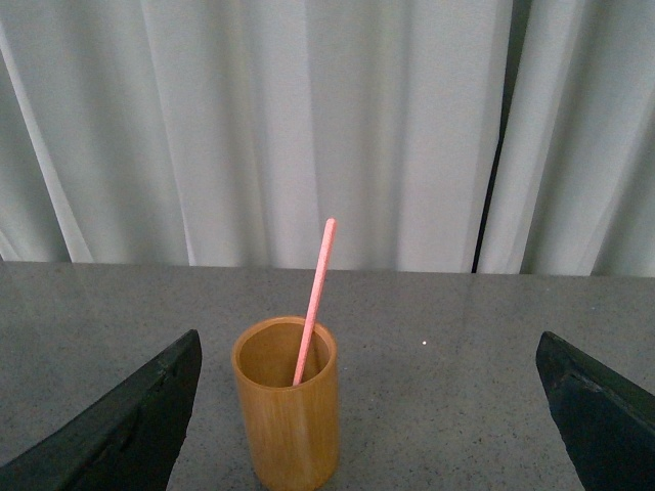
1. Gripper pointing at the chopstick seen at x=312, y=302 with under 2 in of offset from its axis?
No.
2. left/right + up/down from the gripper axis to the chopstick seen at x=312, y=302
Left by 2.1 cm, down by 13.2 cm.
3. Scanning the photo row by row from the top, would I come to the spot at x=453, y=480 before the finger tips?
No.
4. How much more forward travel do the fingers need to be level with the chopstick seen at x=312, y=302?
Roughly 18.9 cm.
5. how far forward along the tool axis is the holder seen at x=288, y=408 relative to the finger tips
Roughly 11.7 cm.
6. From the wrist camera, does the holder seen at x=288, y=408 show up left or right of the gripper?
Left.
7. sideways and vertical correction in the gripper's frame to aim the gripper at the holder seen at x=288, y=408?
Left by 3.7 cm, down by 17.2 cm.
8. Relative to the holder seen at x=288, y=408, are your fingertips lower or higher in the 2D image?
Higher.
